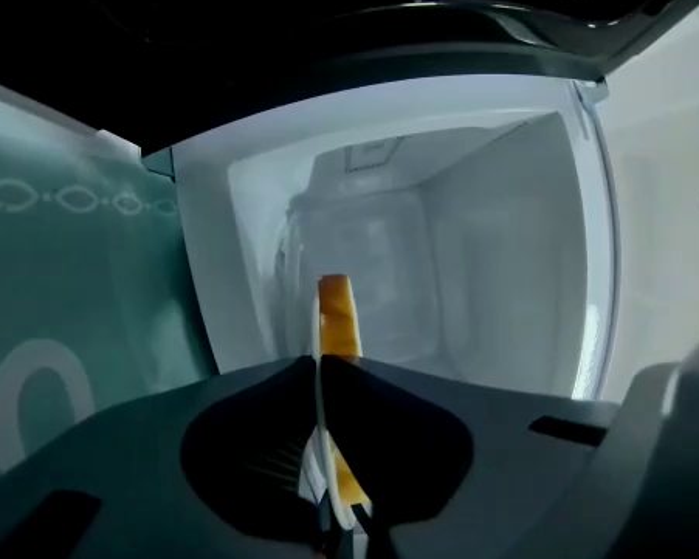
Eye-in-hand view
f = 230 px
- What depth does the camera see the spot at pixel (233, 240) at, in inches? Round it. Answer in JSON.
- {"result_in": 4}
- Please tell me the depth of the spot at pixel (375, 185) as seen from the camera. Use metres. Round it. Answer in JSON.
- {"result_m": 0.31}
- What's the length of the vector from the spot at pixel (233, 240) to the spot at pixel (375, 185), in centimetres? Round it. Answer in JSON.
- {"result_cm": 26}
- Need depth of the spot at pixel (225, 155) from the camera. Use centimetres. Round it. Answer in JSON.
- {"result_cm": 8}
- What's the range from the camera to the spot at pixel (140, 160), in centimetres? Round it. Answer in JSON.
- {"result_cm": 7}
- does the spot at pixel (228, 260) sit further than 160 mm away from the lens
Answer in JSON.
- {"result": false}
